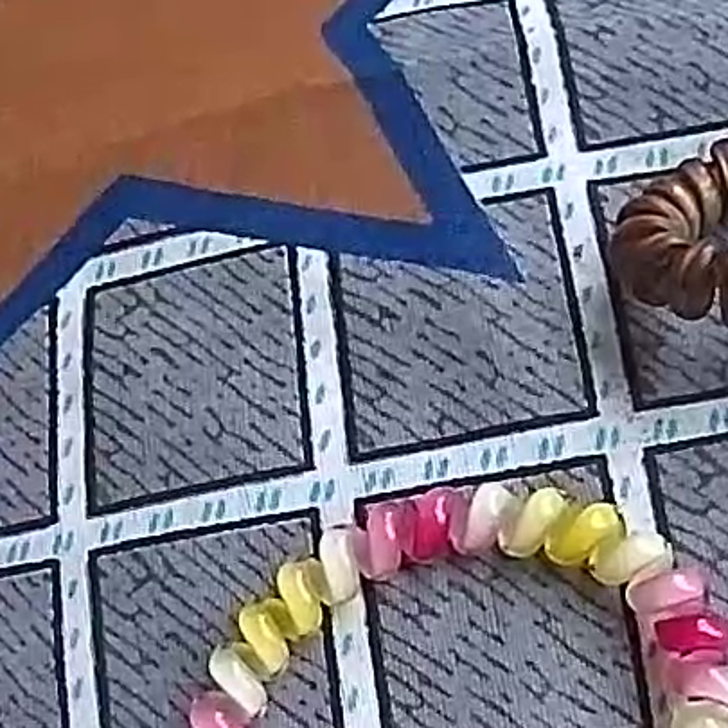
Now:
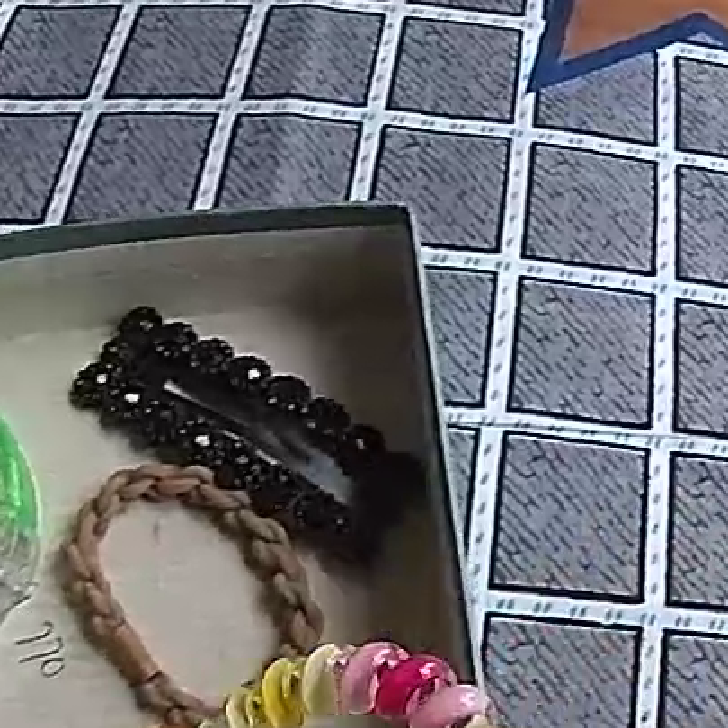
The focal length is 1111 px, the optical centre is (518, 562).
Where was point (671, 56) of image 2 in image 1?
[79, 296]
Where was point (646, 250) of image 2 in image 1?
out of view
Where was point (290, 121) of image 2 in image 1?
out of view
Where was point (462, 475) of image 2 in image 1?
out of view
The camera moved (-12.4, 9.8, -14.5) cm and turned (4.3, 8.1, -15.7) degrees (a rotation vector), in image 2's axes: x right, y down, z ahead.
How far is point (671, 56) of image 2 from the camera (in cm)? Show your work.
Match in image 1: (79, 296)
Lens distortion: too large to triangulate
Depth ≈ 30.1 cm
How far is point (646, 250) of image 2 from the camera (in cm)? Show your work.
Match in image 1: out of view, so can't triangulate
Depth ≈ 27.7 cm
